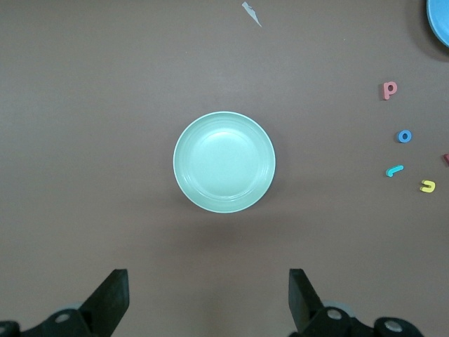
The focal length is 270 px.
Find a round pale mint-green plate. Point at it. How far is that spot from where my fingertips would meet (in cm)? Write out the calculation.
Where the fingertips would meet: pixel (209, 274), depth ≈ 16.4 cm
Round pale mint-green plate: pixel (223, 157), depth ≈ 54.2 cm
Ahead = object depth - fingertip depth = 54.2 - 16.4 = 37.8 cm
Right of the fingertips ≈ 0.4 cm
Down from the fingertips ≈ -9.0 cm
Straight-line distance = √(ahead² + right² + down²) = √(37.8² + 0.4² + (-9.0)²) = 38.9 cm
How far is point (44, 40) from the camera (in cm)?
51.6
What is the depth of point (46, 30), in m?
0.513
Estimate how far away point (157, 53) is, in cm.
51.7
